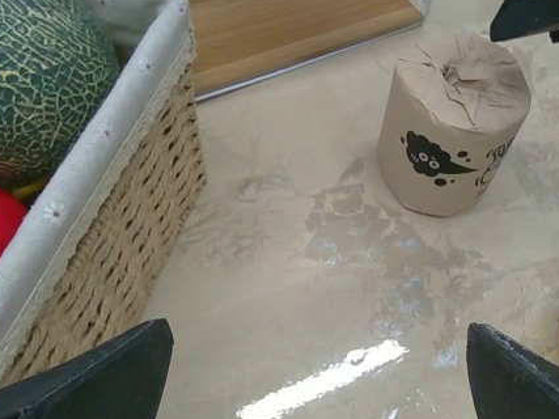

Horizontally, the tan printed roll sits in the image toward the right.
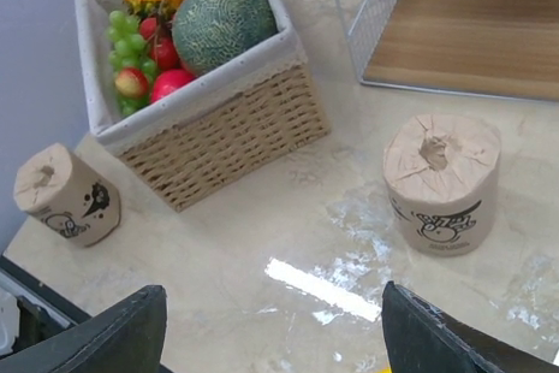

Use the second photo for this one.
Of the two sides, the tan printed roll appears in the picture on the right.
